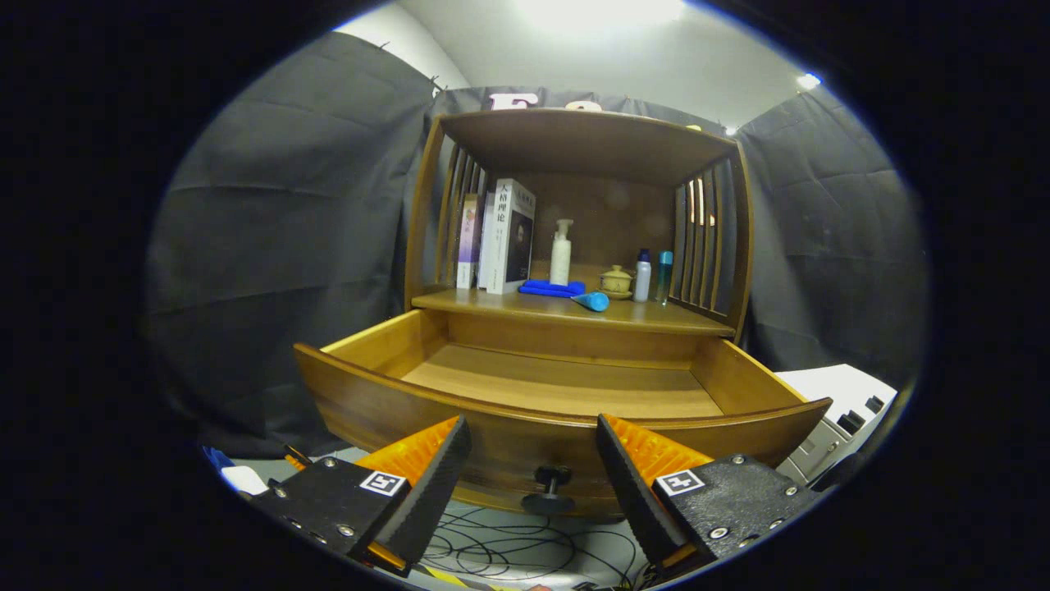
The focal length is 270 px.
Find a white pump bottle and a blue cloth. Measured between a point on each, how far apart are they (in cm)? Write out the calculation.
White pump bottle: at (563, 247), depth ≈ 59.4 cm
Blue cloth: at (541, 288), depth ≈ 57.4 cm
Offset in the image plane ≈ 12.0 cm
Depth offset = 59.4 - 57.4 = 2.0 cm
Distance = √(offset in the image plane² + depth offset²) = √(12.0² + 2.0²) = 12.2 cm
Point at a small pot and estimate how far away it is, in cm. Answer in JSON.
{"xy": [614, 280], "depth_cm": 56.9}
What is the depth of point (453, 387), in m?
0.350
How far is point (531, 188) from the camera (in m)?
0.672
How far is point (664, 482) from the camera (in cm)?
6.6
